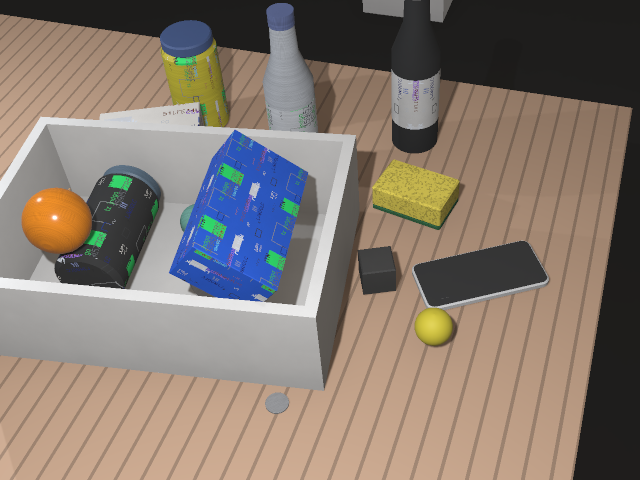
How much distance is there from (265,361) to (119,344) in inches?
6.00

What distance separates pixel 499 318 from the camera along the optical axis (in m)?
0.901

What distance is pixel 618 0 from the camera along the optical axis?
264.5cm

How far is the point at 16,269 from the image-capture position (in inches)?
37.46

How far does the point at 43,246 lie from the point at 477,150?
1.807 ft

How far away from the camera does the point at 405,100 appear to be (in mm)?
1035

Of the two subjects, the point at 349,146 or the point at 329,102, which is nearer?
the point at 349,146

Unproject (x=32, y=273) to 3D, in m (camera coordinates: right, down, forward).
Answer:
(-0.338, 0.039, 0.988)

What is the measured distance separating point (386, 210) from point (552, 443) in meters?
0.348

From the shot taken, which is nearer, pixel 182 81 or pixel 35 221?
pixel 35 221

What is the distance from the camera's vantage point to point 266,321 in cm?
78.3

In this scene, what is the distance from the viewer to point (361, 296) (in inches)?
36.80

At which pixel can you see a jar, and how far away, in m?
(195, 69), 1.063 m

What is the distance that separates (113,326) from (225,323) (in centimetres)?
12.1

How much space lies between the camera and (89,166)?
103.3 cm

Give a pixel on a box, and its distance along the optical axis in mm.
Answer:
(241, 222), 841 mm

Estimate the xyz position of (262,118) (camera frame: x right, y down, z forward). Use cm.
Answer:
(-8.0, -16.8, 116.5)

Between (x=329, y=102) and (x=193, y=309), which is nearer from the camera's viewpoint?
(x=193, y=309)

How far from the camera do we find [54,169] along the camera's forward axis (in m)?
1.021
